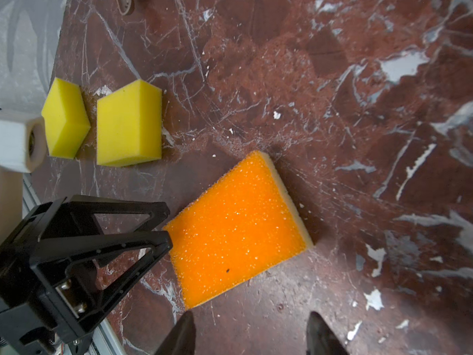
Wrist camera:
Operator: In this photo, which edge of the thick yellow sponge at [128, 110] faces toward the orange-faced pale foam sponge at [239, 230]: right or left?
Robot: Right.
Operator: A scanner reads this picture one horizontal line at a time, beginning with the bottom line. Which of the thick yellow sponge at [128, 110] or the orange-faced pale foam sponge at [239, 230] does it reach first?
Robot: The orange-faced pale foam sponge.
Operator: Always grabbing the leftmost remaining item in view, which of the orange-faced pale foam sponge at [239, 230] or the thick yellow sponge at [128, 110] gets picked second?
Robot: The orange-faced pale foam sponge.
